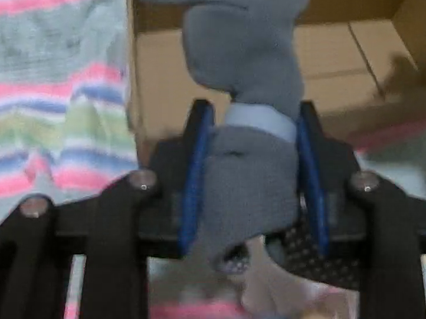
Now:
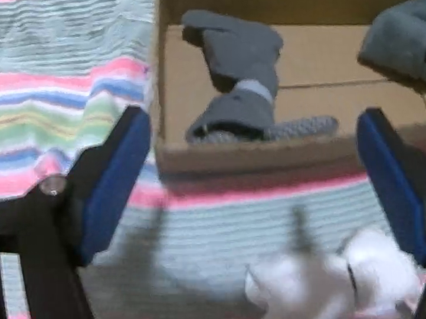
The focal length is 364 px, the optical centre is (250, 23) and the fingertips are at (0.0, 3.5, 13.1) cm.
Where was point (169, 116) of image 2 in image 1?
[146, 112]
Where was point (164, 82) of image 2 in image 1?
[139, 84]
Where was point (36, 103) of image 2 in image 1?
[20, 111]
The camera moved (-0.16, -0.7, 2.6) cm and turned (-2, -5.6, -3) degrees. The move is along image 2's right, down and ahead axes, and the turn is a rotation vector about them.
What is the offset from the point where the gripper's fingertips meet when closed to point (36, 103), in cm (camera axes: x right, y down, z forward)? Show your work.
In image 1: (20, 111)
Lens distortion: too large to triangulate
Depth ~ 20.9 cm
Right of the camera ~ -14.4 cm
Down from the camera ~ 5.4 cm
Offset = (right, down, depth) - fingertips = (-14.4, 5.4, 20.9) - (0.0, 3.5, 13.1) = (-14.4, 1.9, 7.8) cm
Between the fingers? no
